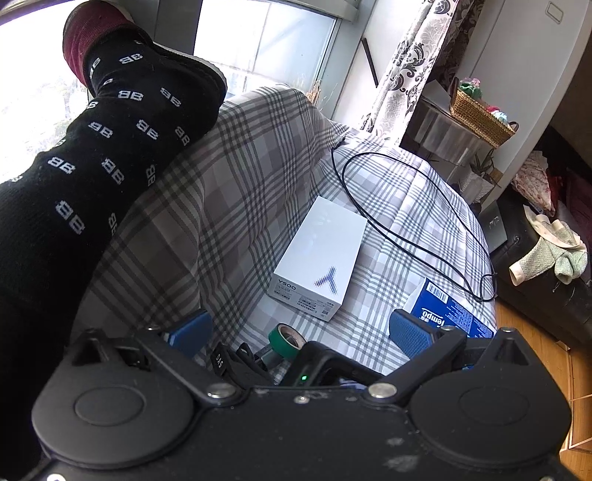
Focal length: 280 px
range the plaid pillow near (178, 207) to the wicker basket near (481, 115) (centimetres): 87.7
camera-nearest of the wicker basket near (481, 115) and the black sock near (93, 148): black sock
depth reading for the plaid pillow near (178, 207) (centimetres): 21.8
est. distance the black sock near (93, 148) to the spot at (243, 160) (centimetres): 19.1
the spot at (441, 365) depth estimate (centimetres): 7.3
direct distance the spot at (535, 248)–the spot at (350, 330) (centimetres): 100.5
the spot at (535, 248) depth beyond the spot at (102, 70) (centimetres): 69.9
farther from camera (the spot at (302, 325) vs the spot at (352, 228)): spot at (352, 228)
